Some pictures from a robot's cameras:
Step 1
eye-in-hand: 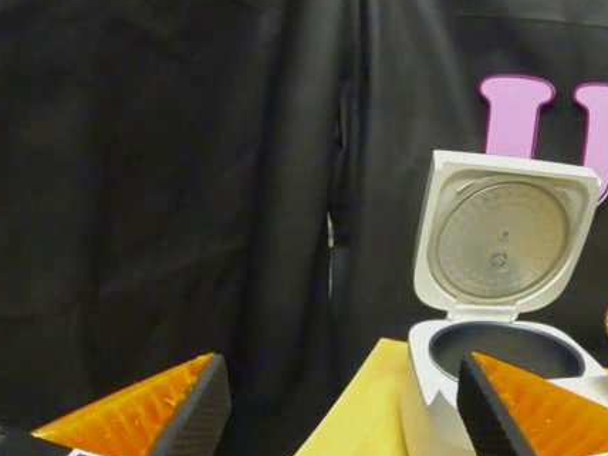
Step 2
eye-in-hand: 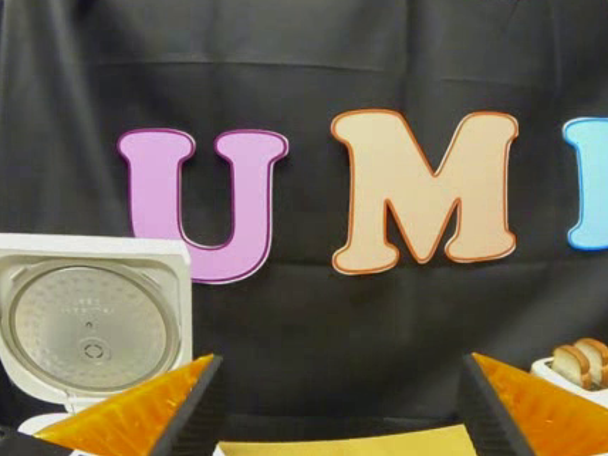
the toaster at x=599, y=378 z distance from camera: 60 cm
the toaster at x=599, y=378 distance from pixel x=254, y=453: 58 cm
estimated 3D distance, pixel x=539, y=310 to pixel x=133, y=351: 77 cm
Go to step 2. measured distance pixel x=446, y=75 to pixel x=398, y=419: 79 cm
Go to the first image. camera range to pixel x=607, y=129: 70 cm
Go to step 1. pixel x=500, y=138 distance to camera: 82 cm
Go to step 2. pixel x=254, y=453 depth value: 68 cm
